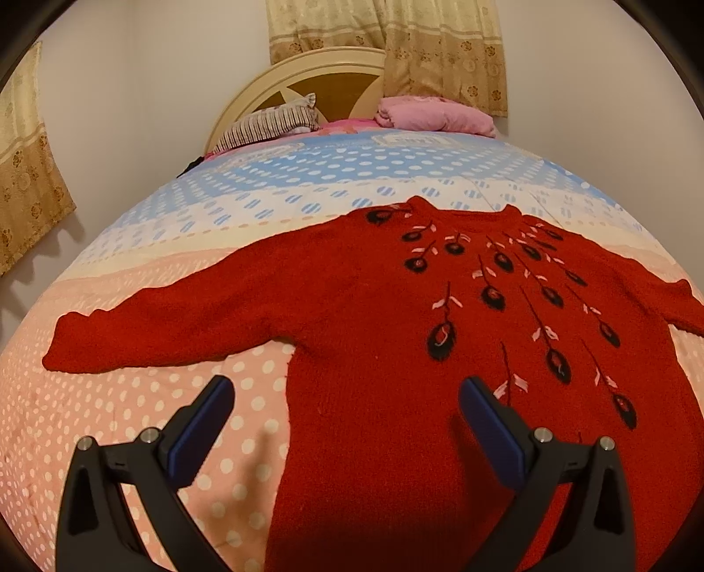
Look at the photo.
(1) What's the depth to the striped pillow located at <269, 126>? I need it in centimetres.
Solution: 124.0 cm
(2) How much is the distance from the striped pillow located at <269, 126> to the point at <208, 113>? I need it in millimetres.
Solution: 674 mm
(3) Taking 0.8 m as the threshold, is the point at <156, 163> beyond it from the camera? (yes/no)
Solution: yes
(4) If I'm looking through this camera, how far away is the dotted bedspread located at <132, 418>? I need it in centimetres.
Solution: 14.1 cm
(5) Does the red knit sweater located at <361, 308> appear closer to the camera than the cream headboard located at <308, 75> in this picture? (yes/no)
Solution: yes
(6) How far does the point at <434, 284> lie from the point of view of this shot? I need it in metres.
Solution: 0.200 m
